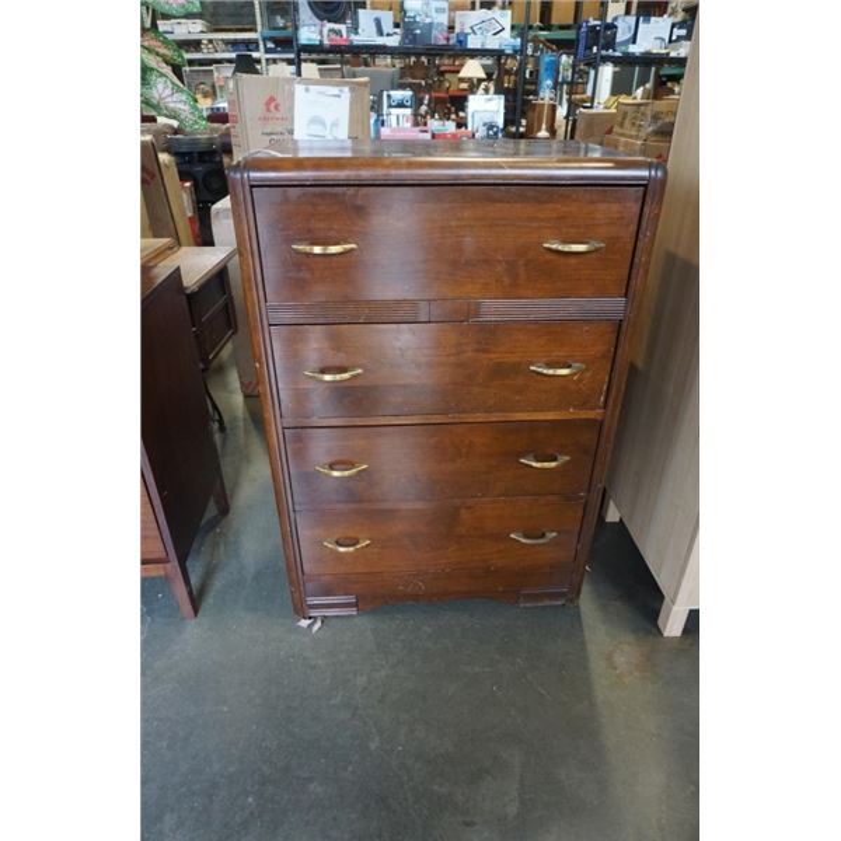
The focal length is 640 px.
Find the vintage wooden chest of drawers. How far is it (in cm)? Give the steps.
Pixel: (440, 360)
Endpoints: (415, 600), (466, 146)
Size in the image = √((466 - 415)² + (600 - 146)²) = 457 px
Physical size ≈ 99.7 cm
Distance from the camera = focal length · physical size / size in the image = 640 · 99.7 / 457 = 139.6 cm
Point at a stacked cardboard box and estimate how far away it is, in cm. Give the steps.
Pixel: (278, 110)
Endpoints: (229, 115), (367, 101)
Size in the image = √((367 - 229)² + (115 - 101)²) = 139 px
Physical size ≈ 47.3 cm
Distance from the camera = focal length · physical size / size in the image = 640 · 47.3 / 139 = 217.8 cm
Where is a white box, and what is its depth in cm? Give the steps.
Pixel: (321, 112)
Endpoints: (295, 108), (349, 117)
Size in the image = √((349 - 295)² + (117 - 108)²) = 55 px
Physical size ≈ 17.3 cm
Distance from the camera = focal length · physical size / size in the image = 640 · 17.3 / 55 = 201.3 cm
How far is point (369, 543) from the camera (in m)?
1.657
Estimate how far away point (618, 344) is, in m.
1.412
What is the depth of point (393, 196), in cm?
125.1
